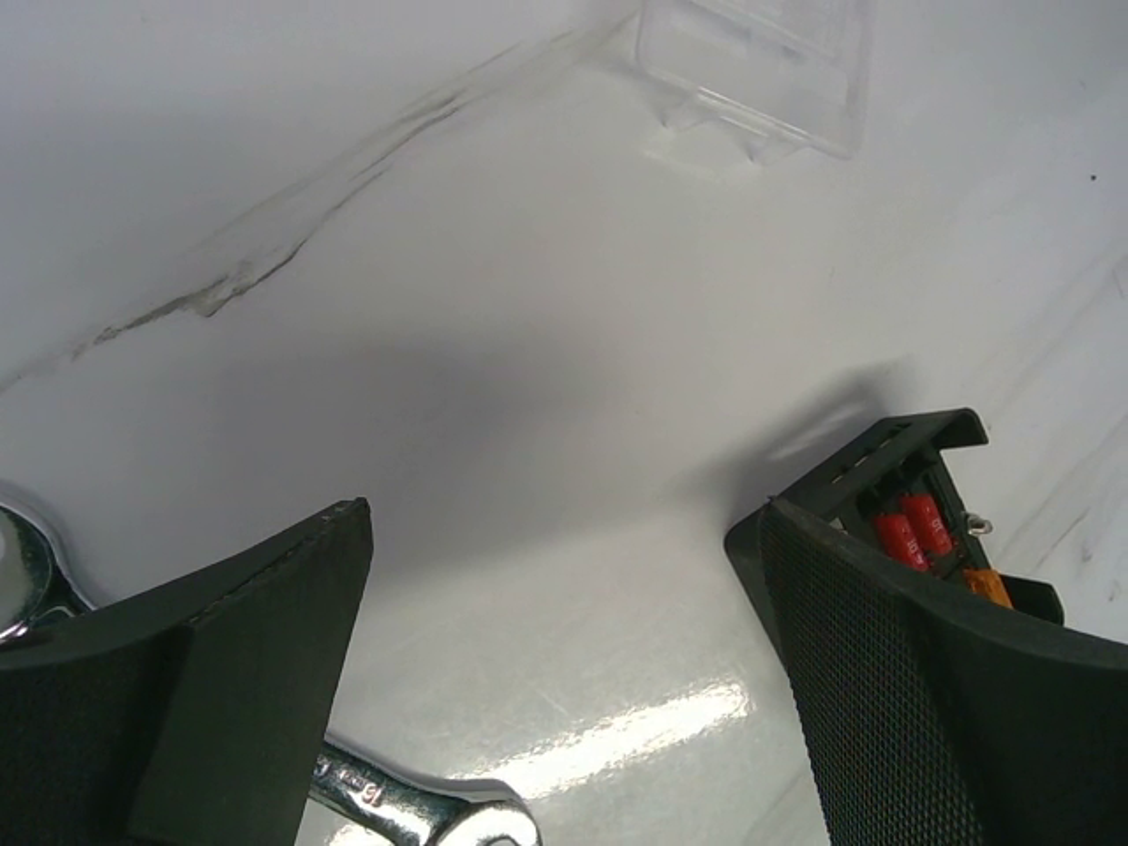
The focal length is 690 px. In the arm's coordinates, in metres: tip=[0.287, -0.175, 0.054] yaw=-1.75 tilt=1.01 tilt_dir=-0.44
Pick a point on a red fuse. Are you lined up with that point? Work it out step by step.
Red fuse: at (922, 510)
Going straight down, the gripper lands at: (477, 503)
Gap right in the picture ≈ 0.131 m
Gap up in the picture ≈ -0.003 m
Picture right, in the arm's axes = (cos(yaw), sin(yaw)) = (cos(-1.75), sin(-1.75)) = (-0.178, -0.984)
Picture up, in the arm's axes = (-sin(yaw), cos(yaw)) = (0.984, -0.178)
Move = gap right × picture right + gap up × picture up = 0.131 × (-0.178, -0.984) + (-0.003) × (0.984, -0.178) = (-0.026, -0.128) m
Goal = tip + move = (0.287, -0.175) + (-0.026, -0.128) = (0.261, -0.303) m
Length of the move = √((-0.026)² + (-0.128)²) = 0.131 m
Lined up (within 0.02 m)? 0.131 ≥ 0.02, so no
